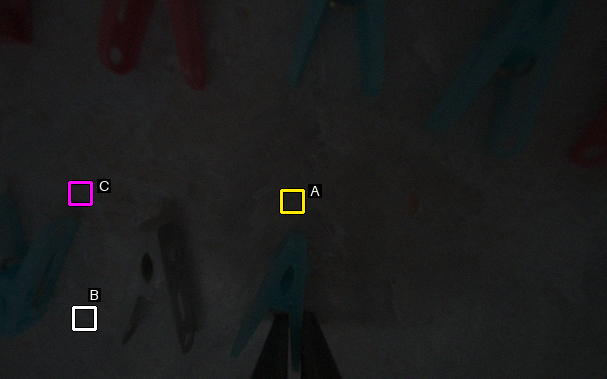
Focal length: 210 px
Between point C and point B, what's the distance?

6cm

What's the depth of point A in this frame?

9cm

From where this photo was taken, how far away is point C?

9cm

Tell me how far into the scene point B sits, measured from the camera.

10cm

